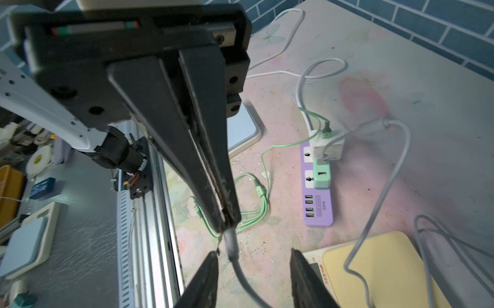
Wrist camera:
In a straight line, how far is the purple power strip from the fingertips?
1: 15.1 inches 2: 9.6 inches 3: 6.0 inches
2
